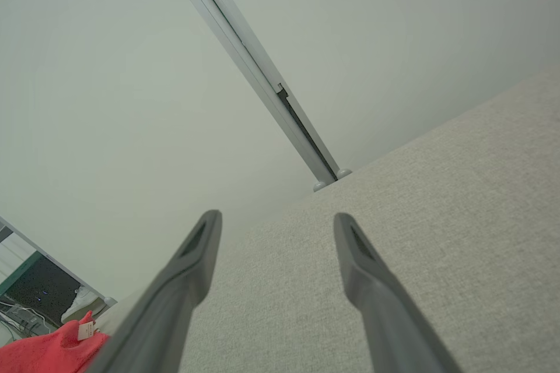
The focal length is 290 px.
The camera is 7.5 inches above the work surface.
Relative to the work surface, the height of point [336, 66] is 3.5 inches.
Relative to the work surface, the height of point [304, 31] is 6.9 inches.
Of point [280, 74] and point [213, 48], point [280, 74] is lower.
